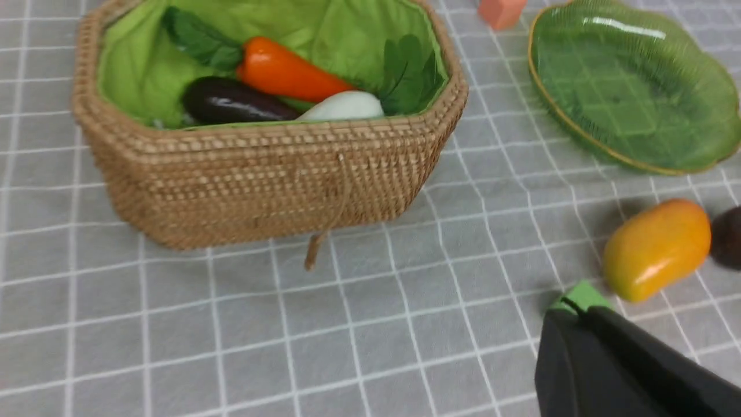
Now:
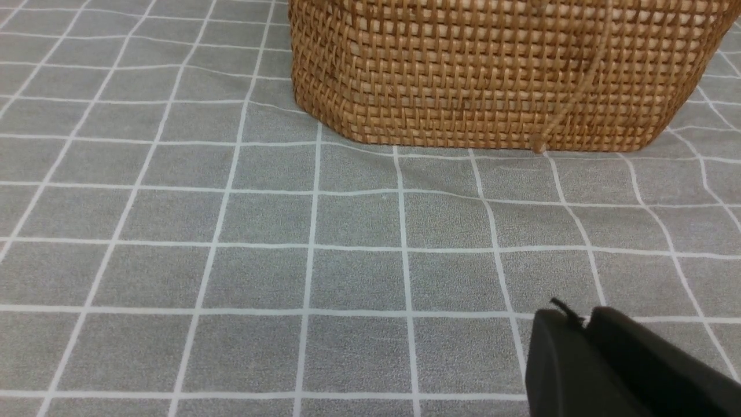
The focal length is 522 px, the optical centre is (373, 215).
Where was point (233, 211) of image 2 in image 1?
[79, 345]
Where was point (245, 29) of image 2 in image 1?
[57, 123]
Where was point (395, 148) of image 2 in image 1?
[208, 249]
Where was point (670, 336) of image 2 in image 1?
[397, 384]
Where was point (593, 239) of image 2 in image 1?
[354, 316]
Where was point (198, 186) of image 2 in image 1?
[46, 326]
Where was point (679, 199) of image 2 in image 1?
[419, 263]
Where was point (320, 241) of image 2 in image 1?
[153, 360]
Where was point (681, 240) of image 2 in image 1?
[414, 301]
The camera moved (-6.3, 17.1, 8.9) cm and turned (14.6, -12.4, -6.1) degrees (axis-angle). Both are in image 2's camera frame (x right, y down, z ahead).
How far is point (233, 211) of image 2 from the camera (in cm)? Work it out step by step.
Match in image 1: (79, 345)
Lens distortion: small
Corrected for the turn = (79, 345) rotated by (-14.6, 12.4, 6.1) degrees = (176, 451)
Parallax in y = 451 - 211 = 240 px
Pixels from centre = 451 - 215 = 236 px
Depth = (focal length × move down - pixels from centre × move ahead) / parallax = (522 × 17.1 - 236 × 8.9) / 240 = (8926.2 - 2100.4) / 240 = 6825.8 / 240 = 28.4 cm
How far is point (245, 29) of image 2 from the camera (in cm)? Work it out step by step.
Match in image 1: (57, 123)
Lens distortion: small
Corrected for the turn = (57, 123) rotated by (-14.6, 12.4, 6.1) degrees = (203, 236)
Parallax in y = 236 - 29 = 207 px
Pixels from centre = 236 - 215 = 21 px
Depth = (focal length × move down - pixels from centre × move ahead) / parallax = (522 × 17.1 - 21 × 8.9) / 207 = (8926.2 - 186.9) / 207 = 8739.3 / 207 = 42.2 cm
